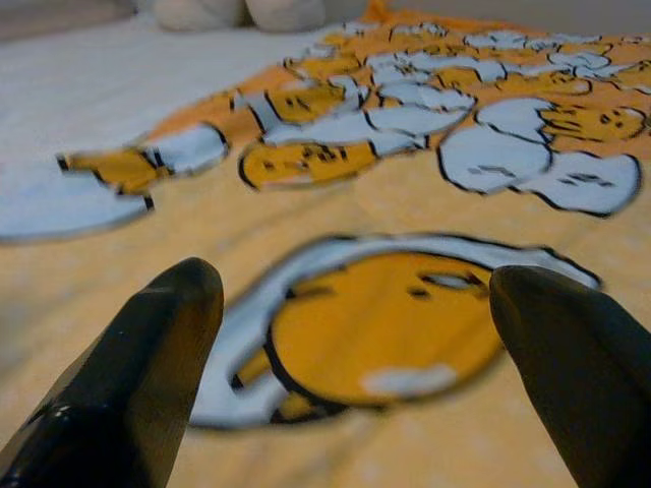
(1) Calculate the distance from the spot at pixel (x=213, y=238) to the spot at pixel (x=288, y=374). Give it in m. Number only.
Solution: 0.13
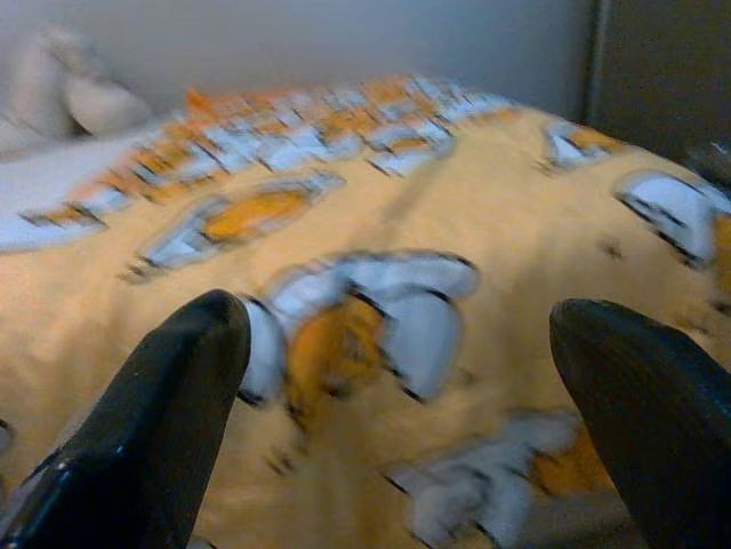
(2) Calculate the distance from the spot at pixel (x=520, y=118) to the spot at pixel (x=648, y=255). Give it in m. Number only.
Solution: 0.37
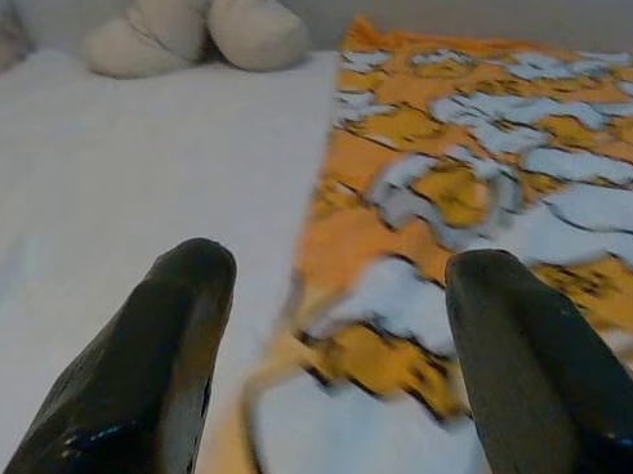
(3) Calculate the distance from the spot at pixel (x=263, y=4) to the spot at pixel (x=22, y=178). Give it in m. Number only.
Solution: 0.61
